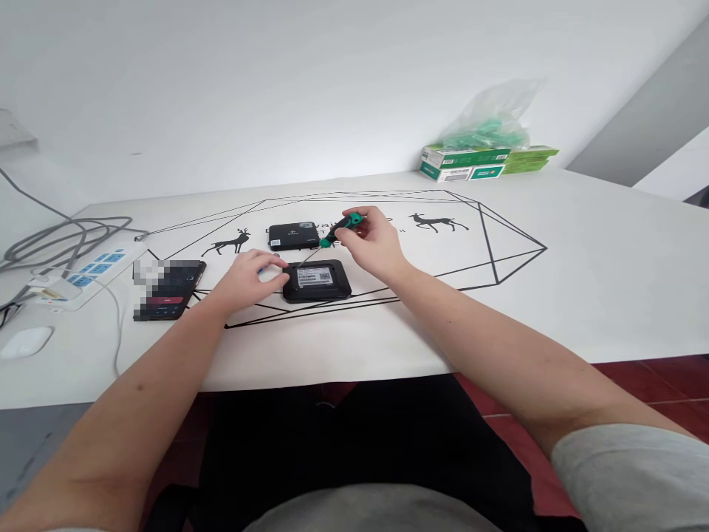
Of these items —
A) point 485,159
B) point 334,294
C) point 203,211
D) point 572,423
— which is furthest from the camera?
point 485,159

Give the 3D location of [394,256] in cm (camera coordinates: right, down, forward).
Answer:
(4.6, -1.6, 31.8)

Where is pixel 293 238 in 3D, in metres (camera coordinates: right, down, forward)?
(-0.130, -0.077, 0.478)

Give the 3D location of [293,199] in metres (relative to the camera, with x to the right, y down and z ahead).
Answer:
(-0.182, -0.262, 0.667)

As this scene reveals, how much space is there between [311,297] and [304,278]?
0.148ft

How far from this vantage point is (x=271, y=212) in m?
0.602

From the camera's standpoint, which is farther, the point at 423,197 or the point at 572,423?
the point at 423,197

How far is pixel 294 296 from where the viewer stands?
359mm

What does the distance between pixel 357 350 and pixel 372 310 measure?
0.085m

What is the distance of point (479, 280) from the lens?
0.446m

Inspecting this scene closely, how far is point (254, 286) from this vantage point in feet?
0.998

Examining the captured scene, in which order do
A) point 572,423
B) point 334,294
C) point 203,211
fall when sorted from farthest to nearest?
1. point 203,211
2. point 334,294
3. point 572,423

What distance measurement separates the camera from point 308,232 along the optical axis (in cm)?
50.2

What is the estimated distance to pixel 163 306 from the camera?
1.041 ft

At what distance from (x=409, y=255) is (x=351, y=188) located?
1.333 ft

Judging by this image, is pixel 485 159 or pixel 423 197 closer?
pixel 423 197

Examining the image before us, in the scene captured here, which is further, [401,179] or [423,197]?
[401,179]

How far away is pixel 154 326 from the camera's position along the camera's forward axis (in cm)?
29.6

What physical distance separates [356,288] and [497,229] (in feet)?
1.244

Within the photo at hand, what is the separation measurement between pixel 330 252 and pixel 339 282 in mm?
108

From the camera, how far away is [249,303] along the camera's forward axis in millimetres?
305

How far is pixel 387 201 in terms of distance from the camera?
68.2 cm

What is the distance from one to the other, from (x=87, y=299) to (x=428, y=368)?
22.02 inches
